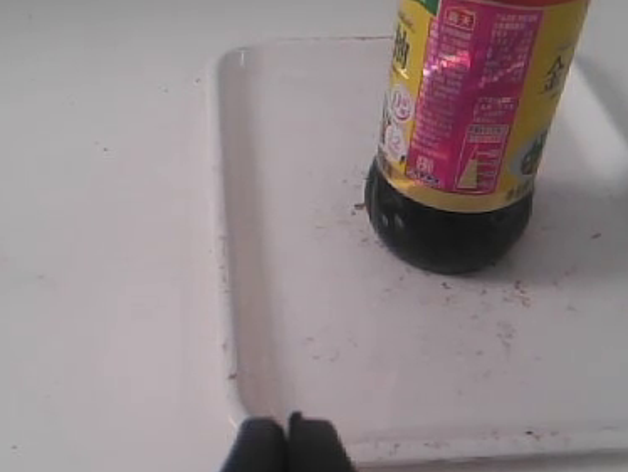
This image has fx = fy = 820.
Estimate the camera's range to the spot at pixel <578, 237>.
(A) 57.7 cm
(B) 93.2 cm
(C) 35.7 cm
(C) 35.7 cm

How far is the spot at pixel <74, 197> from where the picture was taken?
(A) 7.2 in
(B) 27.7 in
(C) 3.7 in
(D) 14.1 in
(D) 14.1 in

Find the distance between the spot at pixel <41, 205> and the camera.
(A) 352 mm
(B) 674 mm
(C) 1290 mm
(A) 352 mm

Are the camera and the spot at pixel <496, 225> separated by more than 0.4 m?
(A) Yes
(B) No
(B) No

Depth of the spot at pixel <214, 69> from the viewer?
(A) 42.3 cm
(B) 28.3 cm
(A) 42.3 cm

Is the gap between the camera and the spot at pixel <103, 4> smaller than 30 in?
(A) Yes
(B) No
(A) Yes

